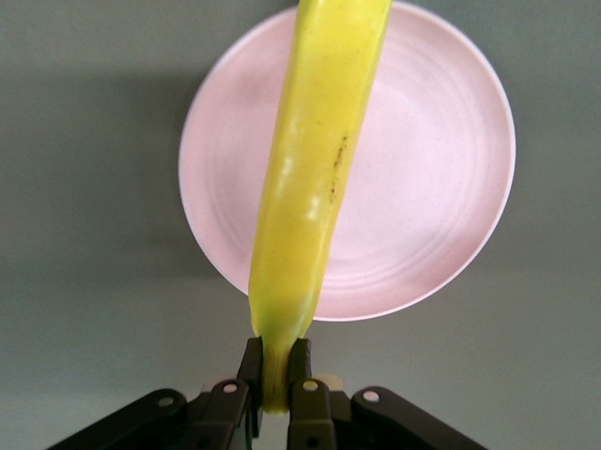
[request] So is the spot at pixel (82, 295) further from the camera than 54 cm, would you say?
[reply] No.
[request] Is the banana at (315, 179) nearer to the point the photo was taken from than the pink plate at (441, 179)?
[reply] Yes.
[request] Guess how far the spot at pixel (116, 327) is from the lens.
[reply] About 29.1 cm.
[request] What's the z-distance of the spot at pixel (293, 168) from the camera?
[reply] About 13.6 cm.
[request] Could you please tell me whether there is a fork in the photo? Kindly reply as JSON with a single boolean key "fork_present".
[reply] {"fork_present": false}
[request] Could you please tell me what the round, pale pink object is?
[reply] A plate
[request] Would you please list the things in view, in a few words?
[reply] Yellow banana, pink plate, black gripper, grey surface
